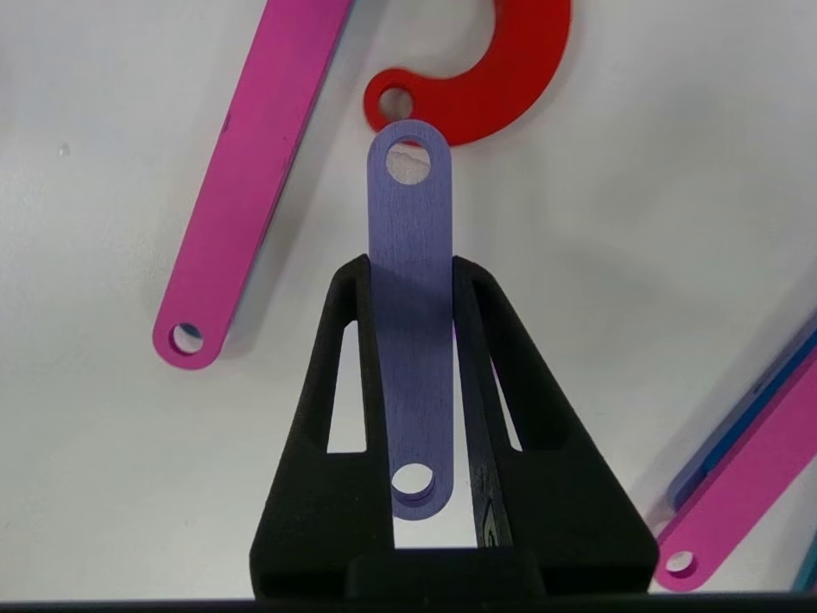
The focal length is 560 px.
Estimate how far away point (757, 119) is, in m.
0.155
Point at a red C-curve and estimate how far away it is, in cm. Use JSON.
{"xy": [494, 77], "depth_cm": 14.7}
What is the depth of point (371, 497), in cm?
7.3
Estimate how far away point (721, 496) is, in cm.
16.5
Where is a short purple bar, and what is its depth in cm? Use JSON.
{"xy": [410, 335], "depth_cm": 12.3}
